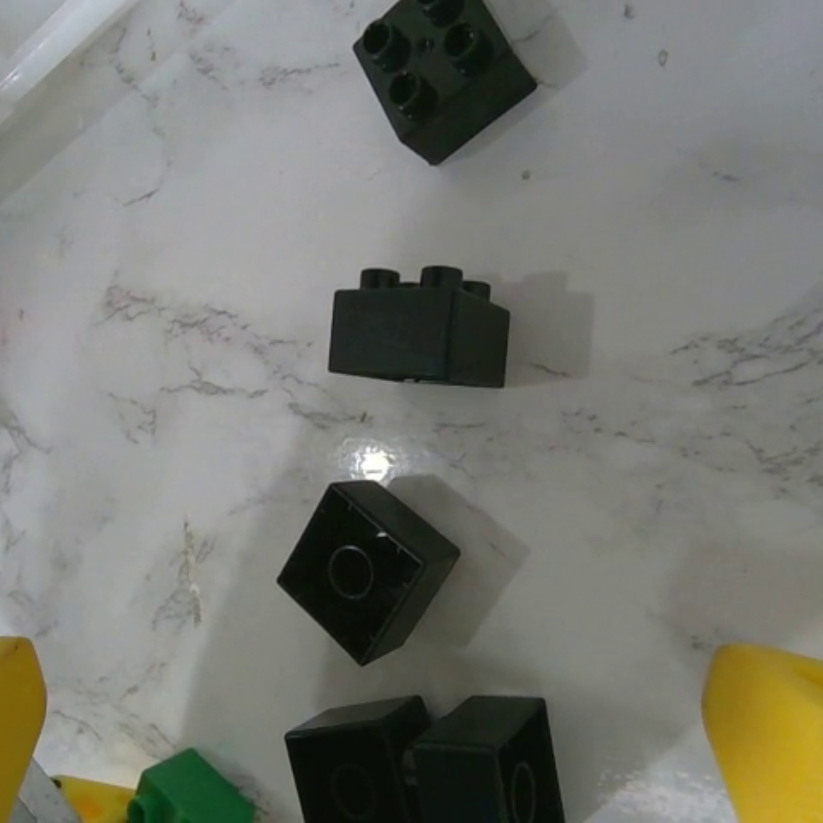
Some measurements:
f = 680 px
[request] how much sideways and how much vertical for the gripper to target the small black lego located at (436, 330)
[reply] Right 1.2 centimeters, up 3.0 centimeters
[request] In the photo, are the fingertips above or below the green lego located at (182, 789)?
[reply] Above
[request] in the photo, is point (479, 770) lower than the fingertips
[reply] Yes
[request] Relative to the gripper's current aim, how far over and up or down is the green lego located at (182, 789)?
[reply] Left 5.9 centimeters, down 11.7 centimeters
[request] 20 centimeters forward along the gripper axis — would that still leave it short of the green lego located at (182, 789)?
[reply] No
